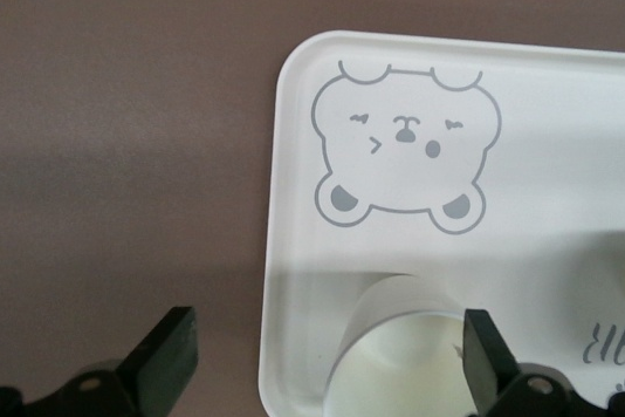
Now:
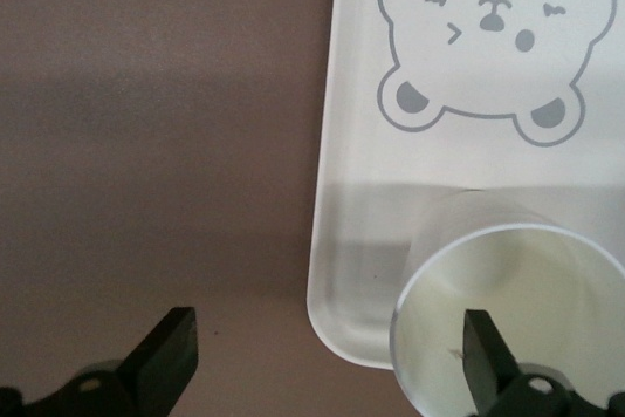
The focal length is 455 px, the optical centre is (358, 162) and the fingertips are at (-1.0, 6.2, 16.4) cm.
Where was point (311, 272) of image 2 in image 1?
[262, 355]
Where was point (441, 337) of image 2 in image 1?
[376, 410]
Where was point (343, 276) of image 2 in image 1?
[291, 356]
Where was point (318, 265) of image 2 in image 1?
[269, 346]
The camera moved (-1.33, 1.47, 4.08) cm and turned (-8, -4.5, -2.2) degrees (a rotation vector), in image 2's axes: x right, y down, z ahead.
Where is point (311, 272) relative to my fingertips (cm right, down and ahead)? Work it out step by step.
Same point in image 1: (262, 355)
Lens distortion: small, but the point shifts too little to triangulate reliably
Depth by eye ≈ 21.9 cm
Right of the camera = (x - centre x) * depth / focal length = (311 - 358) * 21.9 / 455 = -2.3 cm
Down from the camera = (y - centre y) * depth / focal length = (272 - 162) * 21.9 / 455 = 5.3 cm
From the fingertips = (right, down, depth) - fingertips = (-2.3, 5.3, 21.9) - (-1.0, 6.2, 16.4) = (-1.3, -0.9, 5.5) cm
Would closing now pinch that exact spot? no
